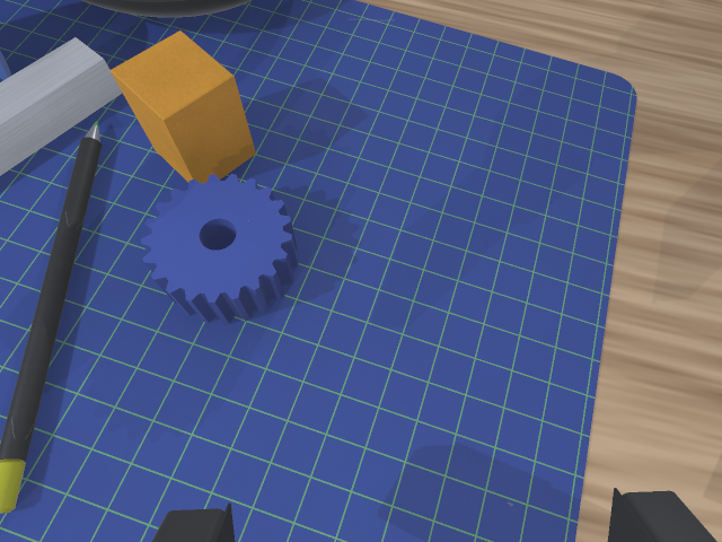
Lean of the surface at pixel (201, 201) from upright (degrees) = 90
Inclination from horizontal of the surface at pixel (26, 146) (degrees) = 90
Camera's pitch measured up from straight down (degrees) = 25
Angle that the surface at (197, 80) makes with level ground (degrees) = 0
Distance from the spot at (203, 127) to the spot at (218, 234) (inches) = 1.4
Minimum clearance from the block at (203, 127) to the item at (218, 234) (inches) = 0.3
